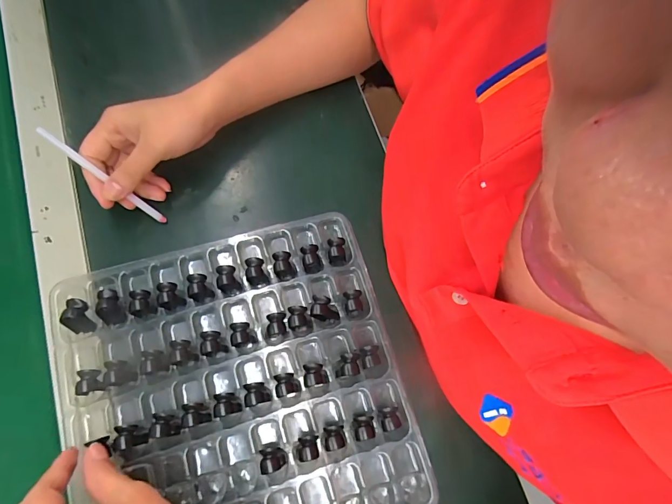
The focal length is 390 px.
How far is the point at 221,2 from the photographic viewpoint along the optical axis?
0.49 metres

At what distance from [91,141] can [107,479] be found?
0.26 m

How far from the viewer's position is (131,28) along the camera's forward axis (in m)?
0.50

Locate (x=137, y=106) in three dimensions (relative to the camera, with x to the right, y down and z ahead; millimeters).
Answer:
(-169, -124, 330)

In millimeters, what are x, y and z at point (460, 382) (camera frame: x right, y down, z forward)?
(93, 97, 288)

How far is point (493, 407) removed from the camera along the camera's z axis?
25.9 cm

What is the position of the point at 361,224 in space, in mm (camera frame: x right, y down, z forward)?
(26, -28, 388)

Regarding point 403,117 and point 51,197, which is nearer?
point 403,117

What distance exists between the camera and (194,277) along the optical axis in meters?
0.32

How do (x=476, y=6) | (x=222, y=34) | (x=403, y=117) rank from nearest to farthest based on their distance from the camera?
(x=476, y=6) → (x=403, y=117) → (x=222, y=34)

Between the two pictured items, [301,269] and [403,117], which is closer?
[403,117]

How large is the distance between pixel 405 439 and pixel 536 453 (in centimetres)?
9.9

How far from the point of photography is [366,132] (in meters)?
0.41

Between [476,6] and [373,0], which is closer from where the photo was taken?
[476,6]

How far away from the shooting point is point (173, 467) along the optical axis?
0.29m

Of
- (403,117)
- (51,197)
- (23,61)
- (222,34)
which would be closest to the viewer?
(403,117)

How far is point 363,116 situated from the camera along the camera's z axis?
1.379 feet

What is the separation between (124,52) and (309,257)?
0.35 m

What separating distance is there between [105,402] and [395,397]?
0.23 metres

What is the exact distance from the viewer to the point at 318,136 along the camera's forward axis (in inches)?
16.06

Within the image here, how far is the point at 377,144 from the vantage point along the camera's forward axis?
0.41 m

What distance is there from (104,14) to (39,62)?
11.9 centimetres

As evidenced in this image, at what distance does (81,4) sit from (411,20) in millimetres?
410
